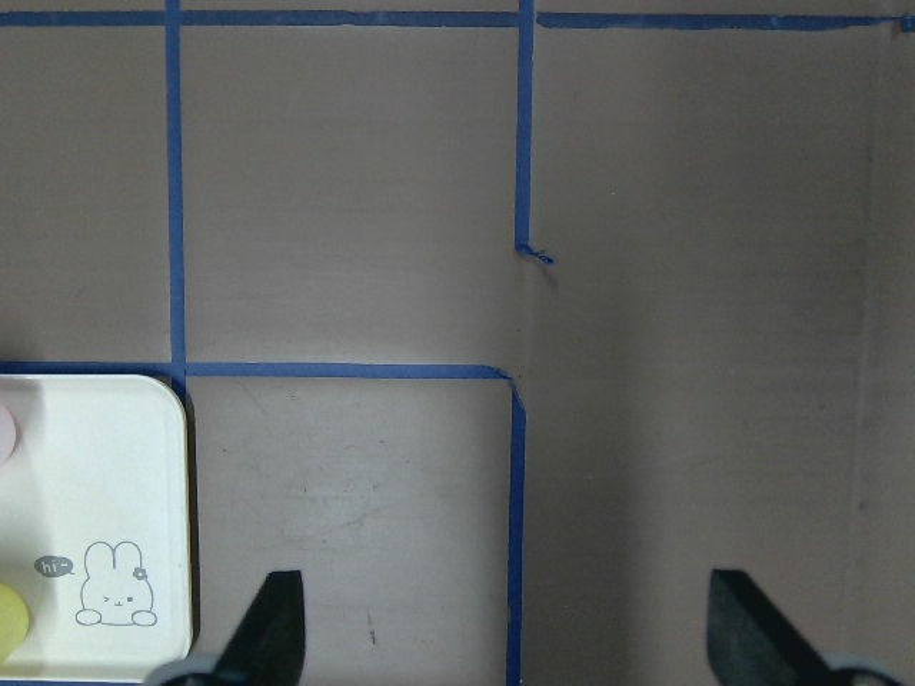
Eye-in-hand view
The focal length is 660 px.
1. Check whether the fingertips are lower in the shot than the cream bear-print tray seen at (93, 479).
yes
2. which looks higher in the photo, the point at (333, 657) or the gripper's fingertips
the gripper's fingertips
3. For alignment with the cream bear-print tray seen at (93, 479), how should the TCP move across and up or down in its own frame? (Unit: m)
0.275 m to the left, 0.071 m down
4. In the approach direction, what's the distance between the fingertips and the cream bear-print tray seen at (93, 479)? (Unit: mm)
306 mm
